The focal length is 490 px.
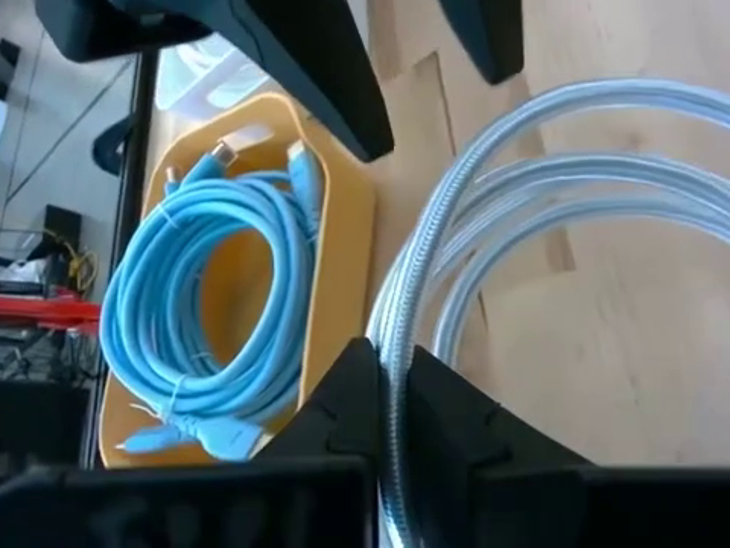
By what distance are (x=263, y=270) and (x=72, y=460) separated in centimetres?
250.6

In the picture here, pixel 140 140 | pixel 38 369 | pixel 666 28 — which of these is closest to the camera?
pixel 666 28

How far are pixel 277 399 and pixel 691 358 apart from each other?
17.3 centimetres

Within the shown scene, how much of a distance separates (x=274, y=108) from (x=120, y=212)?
0.32m

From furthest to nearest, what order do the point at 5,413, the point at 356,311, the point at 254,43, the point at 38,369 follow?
the point at 38,369
the point at 5,413
the point at 356,311
the point at 254,43

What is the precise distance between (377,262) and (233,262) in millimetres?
116

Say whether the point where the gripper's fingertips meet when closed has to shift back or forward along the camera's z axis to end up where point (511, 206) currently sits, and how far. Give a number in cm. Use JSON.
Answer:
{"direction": "forward", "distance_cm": 2.7}

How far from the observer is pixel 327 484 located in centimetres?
3.6

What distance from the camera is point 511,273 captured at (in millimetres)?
227

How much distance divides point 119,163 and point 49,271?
2689 millimetres

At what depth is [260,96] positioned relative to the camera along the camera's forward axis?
250 millimetres

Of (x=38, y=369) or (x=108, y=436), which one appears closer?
(x=108, y=436)

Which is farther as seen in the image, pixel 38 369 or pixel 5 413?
pixel 38 369

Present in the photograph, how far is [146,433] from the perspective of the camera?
0.887 feet

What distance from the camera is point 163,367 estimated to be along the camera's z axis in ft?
0.83

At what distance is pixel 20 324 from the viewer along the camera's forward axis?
12.62 inches

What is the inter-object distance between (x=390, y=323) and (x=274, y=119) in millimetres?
196

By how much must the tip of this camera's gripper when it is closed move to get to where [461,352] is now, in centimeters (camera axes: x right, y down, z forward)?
(3.9, 1.7, 12.4)

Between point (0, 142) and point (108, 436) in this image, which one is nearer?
point (108, 436)

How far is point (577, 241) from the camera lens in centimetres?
21.1

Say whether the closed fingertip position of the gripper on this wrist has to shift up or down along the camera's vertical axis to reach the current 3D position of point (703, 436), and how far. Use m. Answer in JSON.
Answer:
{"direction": "down", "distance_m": 0.035}

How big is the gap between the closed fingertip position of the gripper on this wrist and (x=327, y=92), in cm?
7.1

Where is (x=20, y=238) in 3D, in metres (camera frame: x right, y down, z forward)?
(-2.123, -0.220, 2.941)

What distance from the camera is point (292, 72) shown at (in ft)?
0.41

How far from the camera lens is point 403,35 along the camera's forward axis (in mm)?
312

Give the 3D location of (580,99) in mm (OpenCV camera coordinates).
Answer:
(52, -42, 120)

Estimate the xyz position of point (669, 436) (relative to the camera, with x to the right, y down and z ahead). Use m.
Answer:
(0.106, 0.057, 0.173)
